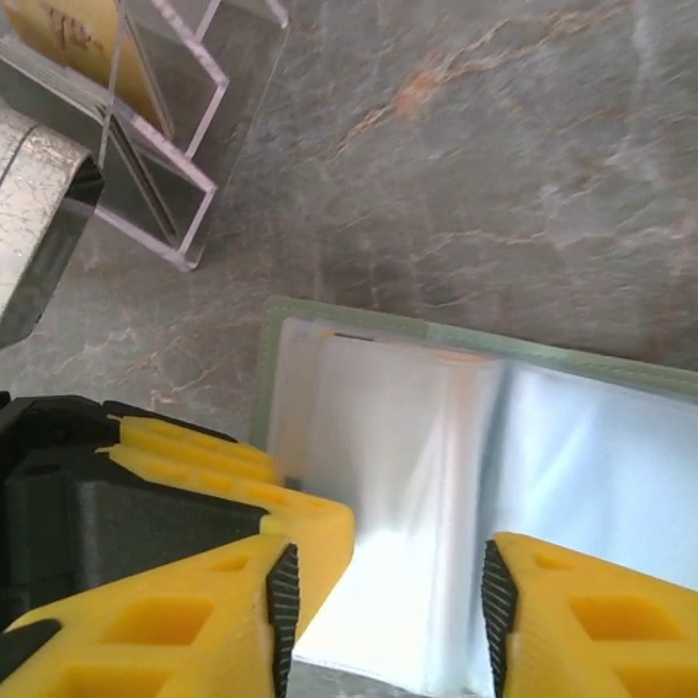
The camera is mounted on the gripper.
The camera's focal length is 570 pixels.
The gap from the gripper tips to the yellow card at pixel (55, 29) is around 20.3 centimeters.
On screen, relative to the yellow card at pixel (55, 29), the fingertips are lower.
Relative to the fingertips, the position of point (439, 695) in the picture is lower.
